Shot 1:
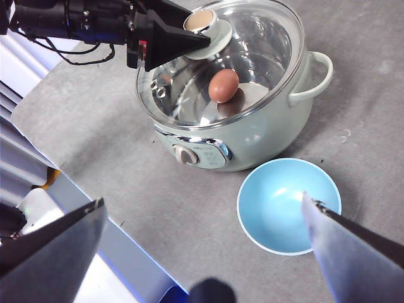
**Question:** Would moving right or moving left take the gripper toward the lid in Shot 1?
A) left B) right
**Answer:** B

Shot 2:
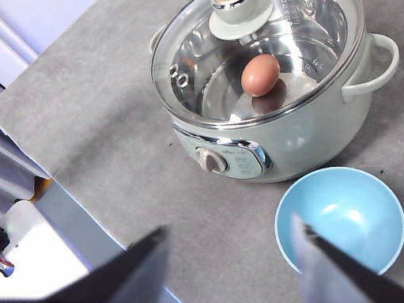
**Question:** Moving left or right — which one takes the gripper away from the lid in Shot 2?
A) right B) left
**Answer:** B

